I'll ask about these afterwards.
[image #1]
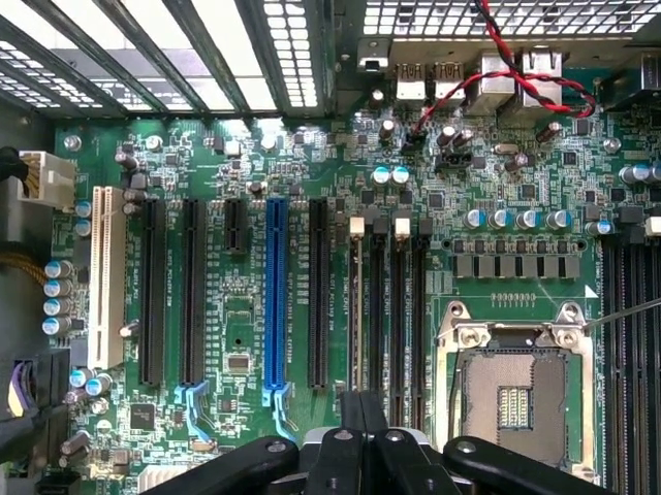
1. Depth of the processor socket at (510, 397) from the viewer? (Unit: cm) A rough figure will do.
Estimated at 20 cm.
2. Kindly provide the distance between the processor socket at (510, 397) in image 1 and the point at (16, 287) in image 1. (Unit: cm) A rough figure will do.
About 24 cm.
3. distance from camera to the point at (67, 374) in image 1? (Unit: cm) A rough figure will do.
About 20 cm.
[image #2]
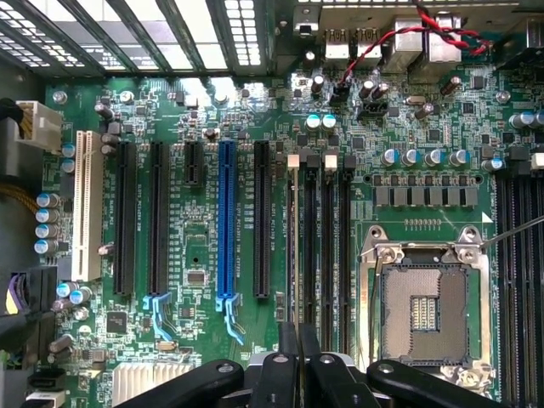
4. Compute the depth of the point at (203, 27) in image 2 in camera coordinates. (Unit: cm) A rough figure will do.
It's roughly 16 cm from the lens.
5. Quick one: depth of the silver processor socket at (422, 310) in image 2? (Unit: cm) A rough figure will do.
19 cm or so.
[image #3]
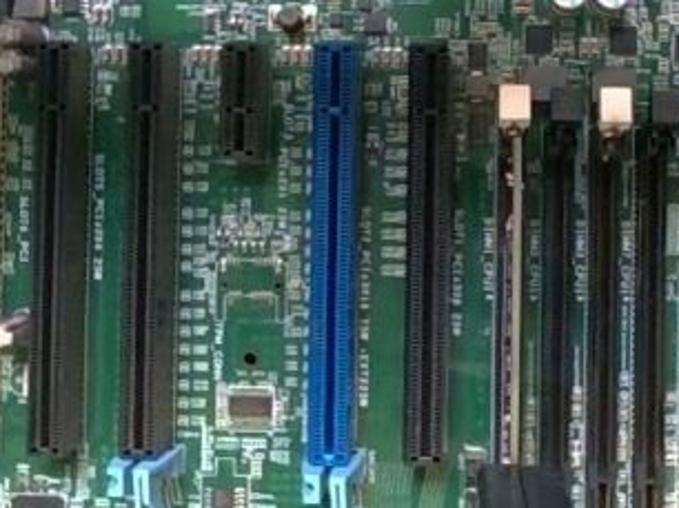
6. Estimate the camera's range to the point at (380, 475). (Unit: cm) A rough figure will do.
20 cm or so.
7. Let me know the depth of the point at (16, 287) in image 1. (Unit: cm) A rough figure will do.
Maybe 19 cm.
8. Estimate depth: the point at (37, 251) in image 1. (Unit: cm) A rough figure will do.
The camera is 20 cm from the point at (37, 251) in image 1.
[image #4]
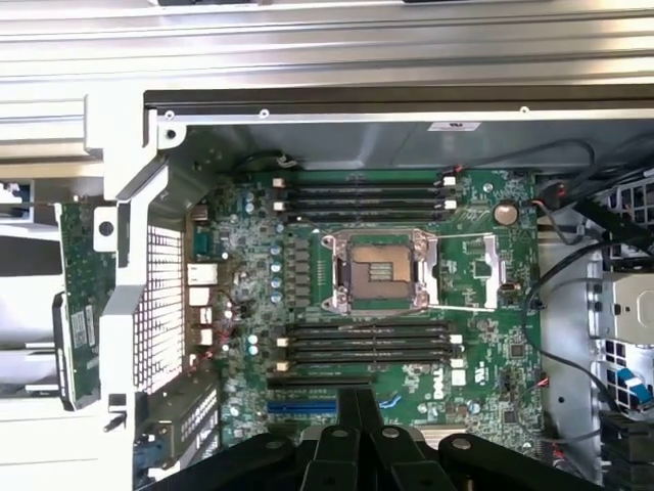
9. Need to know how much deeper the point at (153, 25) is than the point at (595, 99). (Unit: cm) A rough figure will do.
The point at (153, 25) is farther by 17 cm.
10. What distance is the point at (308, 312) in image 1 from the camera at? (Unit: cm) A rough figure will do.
It's about 20 cm away.
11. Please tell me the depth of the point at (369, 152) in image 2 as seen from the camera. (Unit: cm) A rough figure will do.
Depth: 20 cm.
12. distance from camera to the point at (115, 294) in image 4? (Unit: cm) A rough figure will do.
Its depth is about 22 cm.
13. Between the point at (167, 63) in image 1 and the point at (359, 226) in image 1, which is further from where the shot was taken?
The point at (359, 226) in image 1 is more distant.
